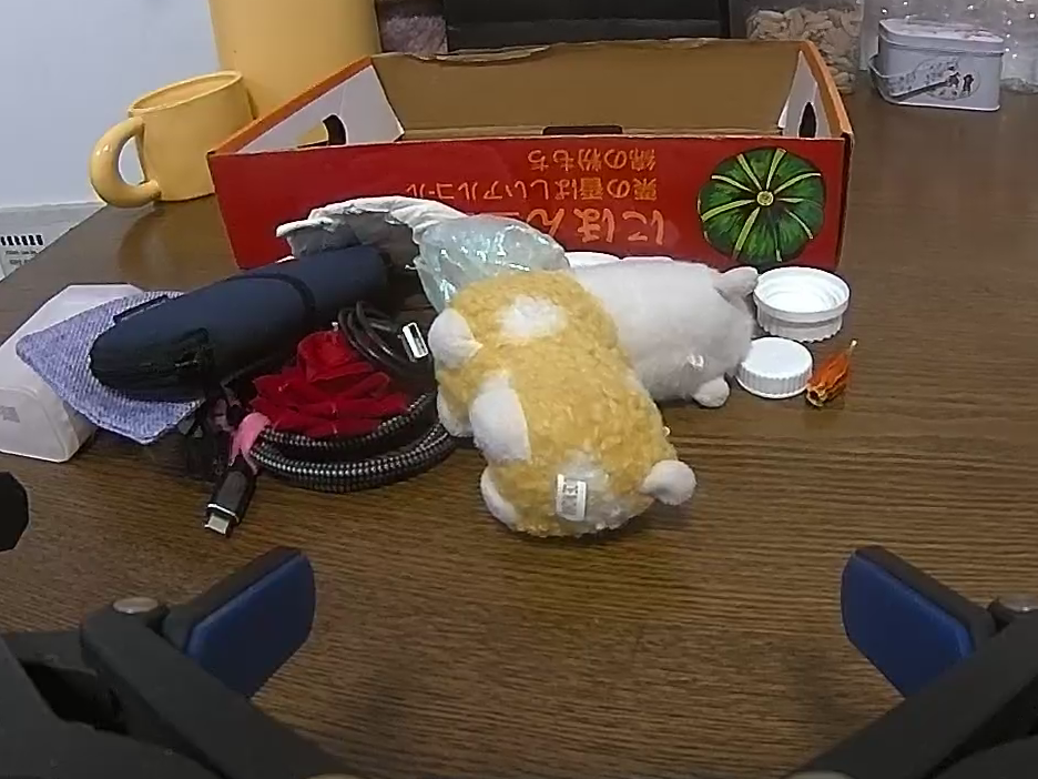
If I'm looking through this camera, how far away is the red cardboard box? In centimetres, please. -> 36.9 centimeters
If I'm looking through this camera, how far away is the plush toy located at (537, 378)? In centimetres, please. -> 24.0 centimeters
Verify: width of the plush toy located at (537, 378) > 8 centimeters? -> No
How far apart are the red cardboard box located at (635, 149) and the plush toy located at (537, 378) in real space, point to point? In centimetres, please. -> 16.7 centimeters
